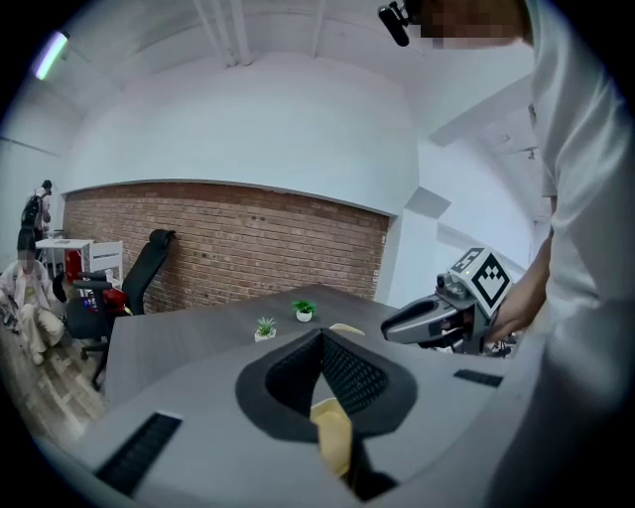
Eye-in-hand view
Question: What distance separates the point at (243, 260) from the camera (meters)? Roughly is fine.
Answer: 1.12m

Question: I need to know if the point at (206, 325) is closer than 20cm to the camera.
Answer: no

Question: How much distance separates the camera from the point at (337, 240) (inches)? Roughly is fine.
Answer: 48in

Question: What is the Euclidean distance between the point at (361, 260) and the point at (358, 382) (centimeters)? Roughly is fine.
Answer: 126cm

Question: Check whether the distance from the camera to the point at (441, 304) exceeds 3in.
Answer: yes

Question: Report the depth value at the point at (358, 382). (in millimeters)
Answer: 63mm

